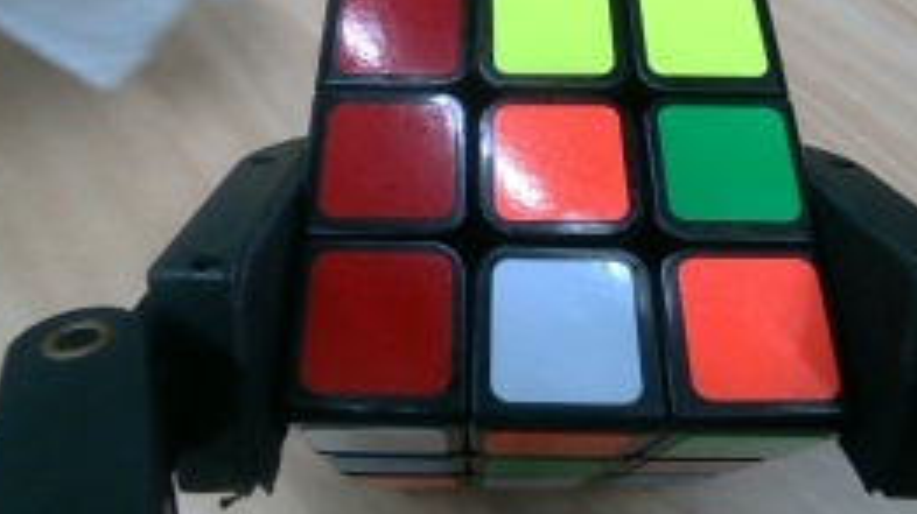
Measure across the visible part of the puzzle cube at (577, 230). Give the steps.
True size ≈ 4.9 cm
Endpoints: (306, 230), (806, 230)
Apparent size = 806 - 306 = 500 px
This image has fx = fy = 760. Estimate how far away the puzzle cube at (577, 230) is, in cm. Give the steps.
Distance = focal length × true size / apparent size = 760 × 4.9 / 500 = 7.4 cm
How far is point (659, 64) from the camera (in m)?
0.08
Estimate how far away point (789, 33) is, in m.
0.18
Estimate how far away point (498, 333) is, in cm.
6.8
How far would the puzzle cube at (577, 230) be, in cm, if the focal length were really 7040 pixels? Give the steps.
Distance = focal length × true size / apparent size = 7040 × 4.9 / 500 = 69.0 cm
